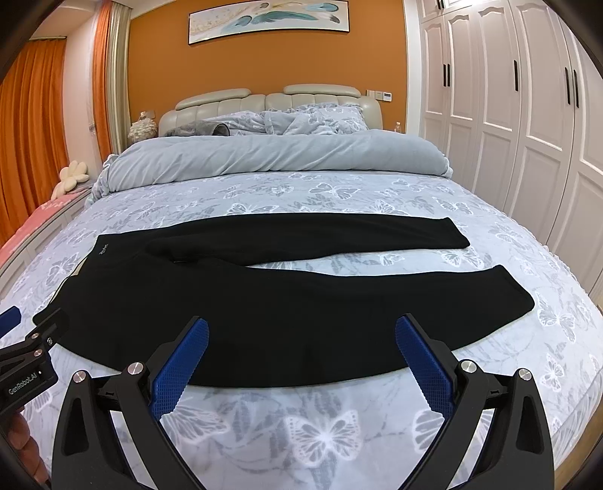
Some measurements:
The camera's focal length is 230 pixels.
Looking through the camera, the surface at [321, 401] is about 196 mm away.
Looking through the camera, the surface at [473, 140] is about 1248 mm away.
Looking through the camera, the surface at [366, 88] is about 1702 mm away.
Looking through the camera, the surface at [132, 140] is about 1554 mm away.
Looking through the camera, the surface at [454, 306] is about 276 mm away.
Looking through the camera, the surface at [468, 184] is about 1420 mm away.
